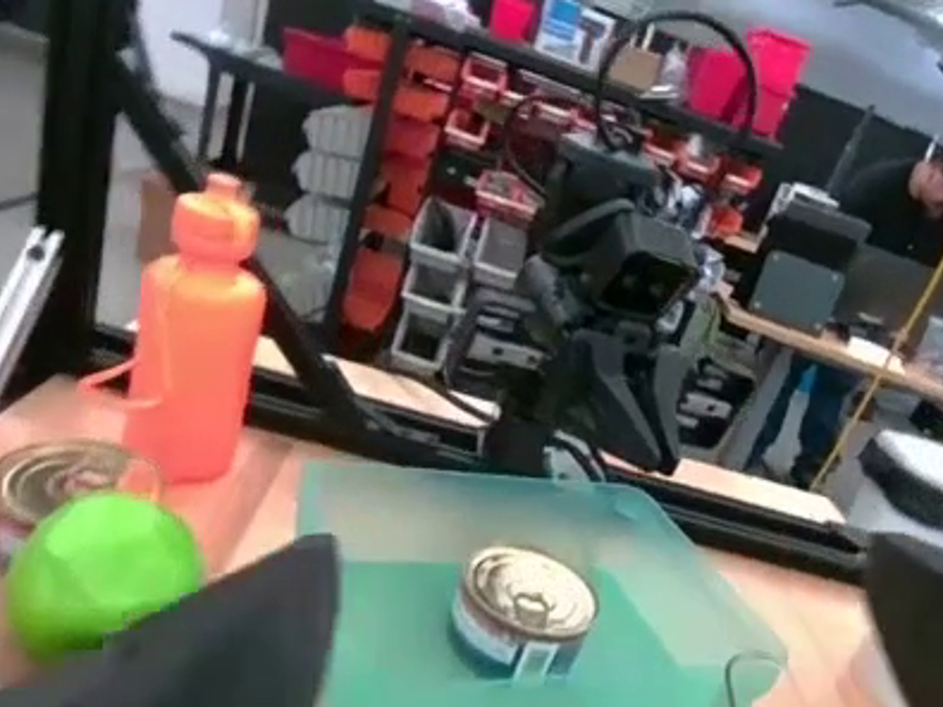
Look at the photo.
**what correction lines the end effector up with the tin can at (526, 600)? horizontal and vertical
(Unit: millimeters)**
Go 11 mm to the left and 189 mm down.

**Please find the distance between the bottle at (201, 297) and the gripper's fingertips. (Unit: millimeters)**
410 mm.

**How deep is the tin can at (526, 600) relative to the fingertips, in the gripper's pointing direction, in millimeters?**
Estimated 283 mm.

